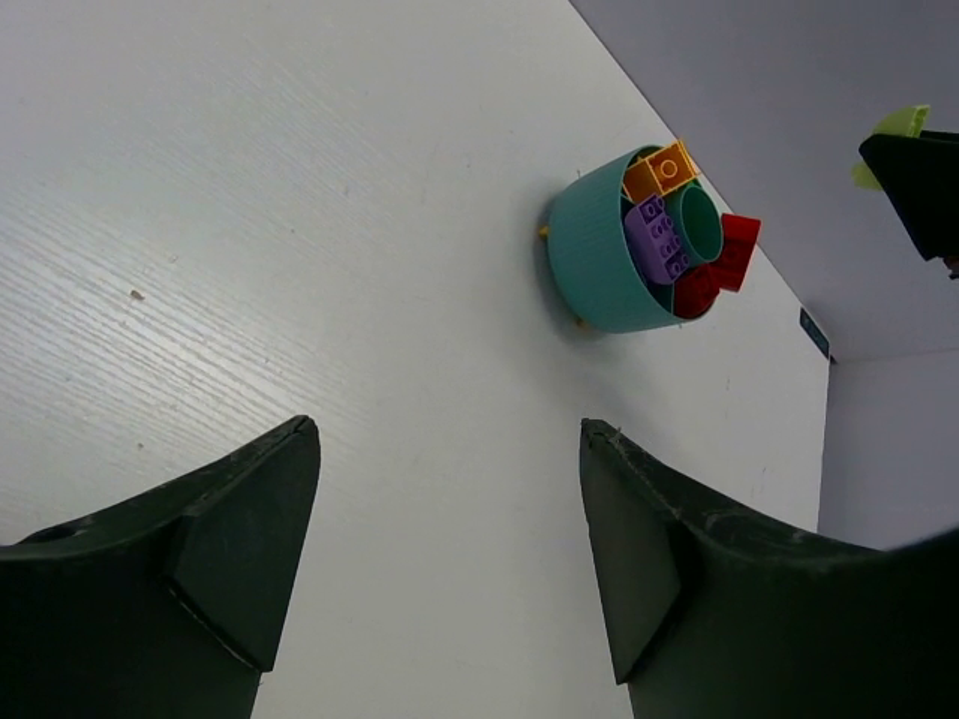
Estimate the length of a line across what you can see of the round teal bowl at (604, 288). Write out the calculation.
Physical size ≈ 13.3 cm
Edges: (584, 177), (627, 331)
Size in the image = √((627 - 584)² + (331 - 177)²) = 160 px
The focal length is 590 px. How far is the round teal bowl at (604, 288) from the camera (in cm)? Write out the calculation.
Distance from the camera = focal length × physical size / size in the image = 590 × 13.3 / 160 = 49.0 cm
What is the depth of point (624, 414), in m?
0.563
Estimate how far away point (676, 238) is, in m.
0.445
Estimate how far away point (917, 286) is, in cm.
77.6
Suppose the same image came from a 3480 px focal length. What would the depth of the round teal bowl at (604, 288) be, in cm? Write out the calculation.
Distance from the camera = focal length × physical size / size in the image = 3480 × 13.3 / 160 = 289.3 cm
